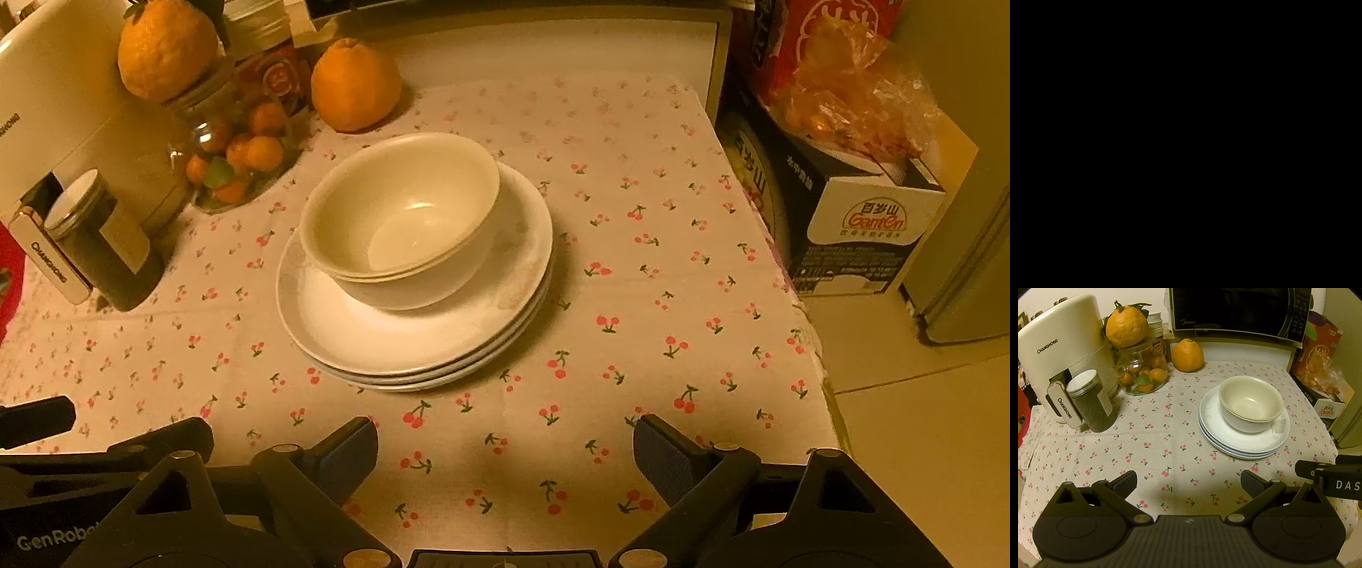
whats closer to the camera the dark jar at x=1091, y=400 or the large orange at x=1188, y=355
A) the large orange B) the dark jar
B
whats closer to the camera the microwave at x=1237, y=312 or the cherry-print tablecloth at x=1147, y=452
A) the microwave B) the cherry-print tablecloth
B
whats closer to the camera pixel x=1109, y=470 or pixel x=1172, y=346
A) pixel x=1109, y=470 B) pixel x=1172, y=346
A
